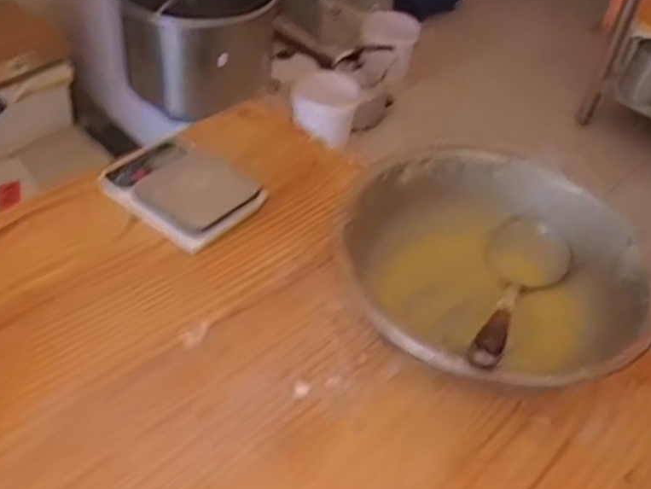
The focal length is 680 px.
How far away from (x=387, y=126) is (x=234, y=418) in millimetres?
1619

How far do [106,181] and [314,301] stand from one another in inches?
11.99

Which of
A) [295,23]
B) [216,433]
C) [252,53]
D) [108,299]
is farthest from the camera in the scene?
[295,23]

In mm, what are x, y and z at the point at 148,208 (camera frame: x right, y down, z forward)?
(-207, -42, 797)

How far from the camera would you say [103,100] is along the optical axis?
6.180ft

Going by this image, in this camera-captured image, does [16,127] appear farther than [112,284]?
Yes

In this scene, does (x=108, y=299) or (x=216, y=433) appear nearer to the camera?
(x=216, y=433)

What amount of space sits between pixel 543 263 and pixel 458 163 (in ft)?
0.52

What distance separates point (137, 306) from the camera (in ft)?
2.37

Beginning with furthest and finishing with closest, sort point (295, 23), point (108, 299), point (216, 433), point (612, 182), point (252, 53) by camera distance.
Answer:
point (295, 23), point (612, 182), point (252, 53), point (108, 299), point (216, 433)

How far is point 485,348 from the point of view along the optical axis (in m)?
0.60

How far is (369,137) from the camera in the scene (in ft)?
6.89

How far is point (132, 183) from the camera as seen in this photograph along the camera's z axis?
0.83 meters

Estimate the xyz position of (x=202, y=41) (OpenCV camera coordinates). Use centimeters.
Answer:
(-28.2, -46.5, 155.8)

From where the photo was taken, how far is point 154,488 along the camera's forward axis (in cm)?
59.8

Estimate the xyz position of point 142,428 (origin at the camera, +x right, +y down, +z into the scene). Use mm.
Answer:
(-173, 173, 638)

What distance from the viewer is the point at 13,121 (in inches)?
68.54

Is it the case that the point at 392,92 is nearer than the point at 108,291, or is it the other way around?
the point at 108,291

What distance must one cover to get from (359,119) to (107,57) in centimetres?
73.7

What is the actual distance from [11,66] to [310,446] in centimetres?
148.9

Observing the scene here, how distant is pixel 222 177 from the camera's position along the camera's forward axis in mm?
849

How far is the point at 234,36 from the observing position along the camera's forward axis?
158.7cm

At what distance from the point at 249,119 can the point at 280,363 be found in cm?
42.0
